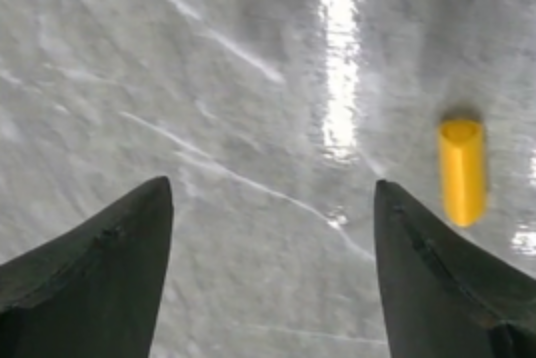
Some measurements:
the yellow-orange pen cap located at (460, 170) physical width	1.2 centimeters.
